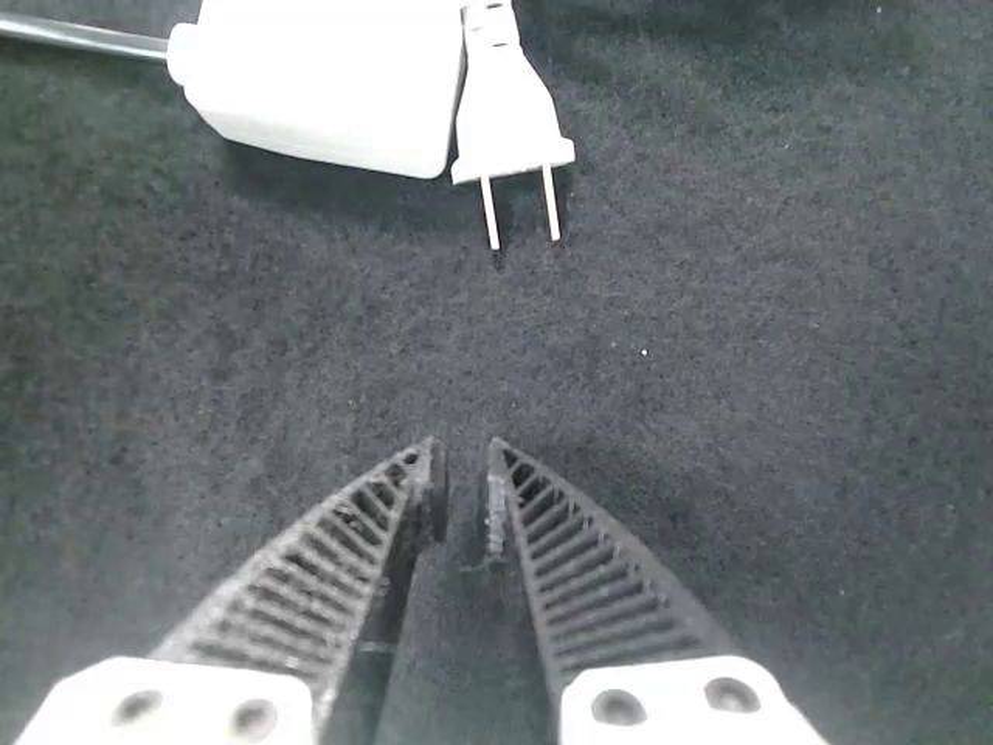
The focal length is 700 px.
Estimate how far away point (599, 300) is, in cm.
14.6
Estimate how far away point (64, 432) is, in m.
0.141
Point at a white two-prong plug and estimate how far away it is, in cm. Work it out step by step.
Pixel: (508, 135)
Opposite edges: (457, 121), (559, 129)
Size in pixels = √((559 - 457)² + (129 - 121)²) = 102 px
Physical size ≈ 2.0 cm
Distance = focal length · physical size / size in pixels = 700 · 2.0 / 102 = 13.7 cm
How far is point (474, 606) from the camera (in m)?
0.138
